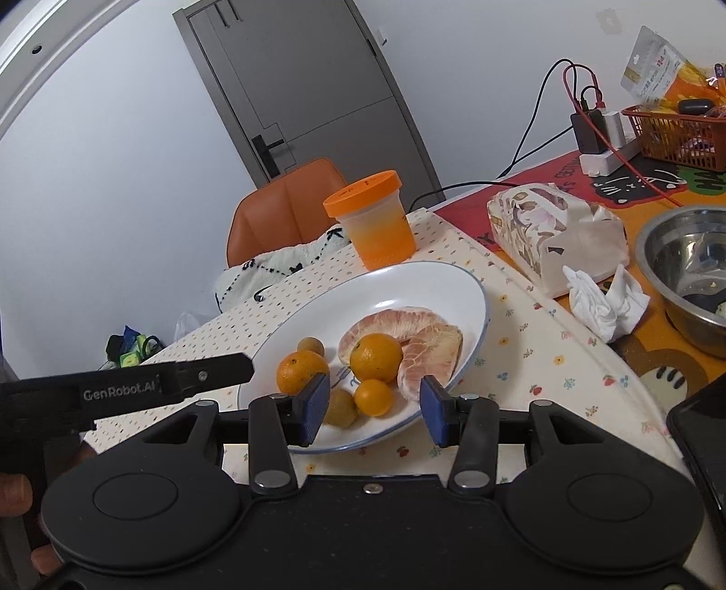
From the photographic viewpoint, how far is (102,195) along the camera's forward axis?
146.8cm

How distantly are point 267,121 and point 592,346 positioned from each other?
1743mm

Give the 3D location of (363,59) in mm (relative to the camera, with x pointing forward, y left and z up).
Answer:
(1479, 7, 1233)

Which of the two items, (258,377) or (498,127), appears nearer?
(258,377)

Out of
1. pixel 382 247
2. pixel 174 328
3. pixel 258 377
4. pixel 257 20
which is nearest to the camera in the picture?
pixel 258 377

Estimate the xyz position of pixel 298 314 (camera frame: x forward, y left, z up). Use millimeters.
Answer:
(338, 64, -20)

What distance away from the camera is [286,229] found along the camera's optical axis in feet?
3.36

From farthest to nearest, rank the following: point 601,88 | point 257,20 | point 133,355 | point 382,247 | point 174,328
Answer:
point 174,328, point 133,355, point 257,20, point 601,88, point 382,247

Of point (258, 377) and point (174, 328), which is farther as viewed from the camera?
point (174, 328)

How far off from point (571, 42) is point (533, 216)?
0.63 meters

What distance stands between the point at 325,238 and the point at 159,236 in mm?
1279

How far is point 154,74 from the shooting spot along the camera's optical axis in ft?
4.23

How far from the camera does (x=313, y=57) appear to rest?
143.4 cm

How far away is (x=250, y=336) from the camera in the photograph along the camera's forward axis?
447 millimetres

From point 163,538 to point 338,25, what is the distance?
1989 mm

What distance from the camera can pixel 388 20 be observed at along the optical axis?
1.17m

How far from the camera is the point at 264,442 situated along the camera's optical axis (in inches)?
2.79

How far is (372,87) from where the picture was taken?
1.55 meters

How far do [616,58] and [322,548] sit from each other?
2.618 ft

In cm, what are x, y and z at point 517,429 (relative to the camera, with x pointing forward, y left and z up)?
(8.6, -4.5, -3.9)

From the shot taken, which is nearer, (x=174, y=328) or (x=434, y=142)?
(x=434, y=142)

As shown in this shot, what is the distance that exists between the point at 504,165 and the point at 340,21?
3.951 ft

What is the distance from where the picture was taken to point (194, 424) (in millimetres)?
82
